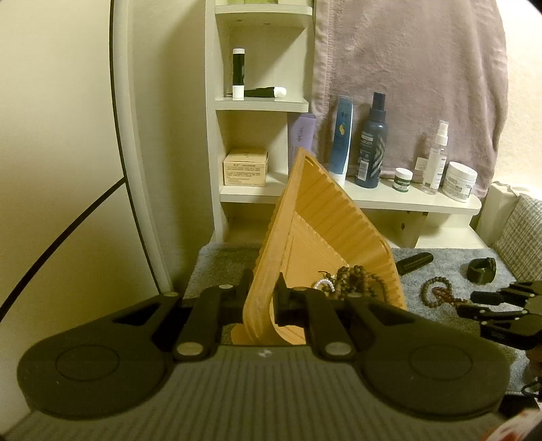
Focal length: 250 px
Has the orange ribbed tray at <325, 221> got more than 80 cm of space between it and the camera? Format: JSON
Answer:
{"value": false}
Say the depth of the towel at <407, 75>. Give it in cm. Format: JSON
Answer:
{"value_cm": 31.2}
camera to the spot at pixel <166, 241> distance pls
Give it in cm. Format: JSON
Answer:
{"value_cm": 52.6}
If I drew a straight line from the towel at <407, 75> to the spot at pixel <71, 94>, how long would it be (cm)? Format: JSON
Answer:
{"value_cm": 49.4}
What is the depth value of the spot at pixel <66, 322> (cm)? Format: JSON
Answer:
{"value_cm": 23.4}
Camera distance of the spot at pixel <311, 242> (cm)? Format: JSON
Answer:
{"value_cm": 30.9}
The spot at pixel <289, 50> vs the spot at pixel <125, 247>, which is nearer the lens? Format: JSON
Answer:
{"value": "spot at pixel <289, 50>"}
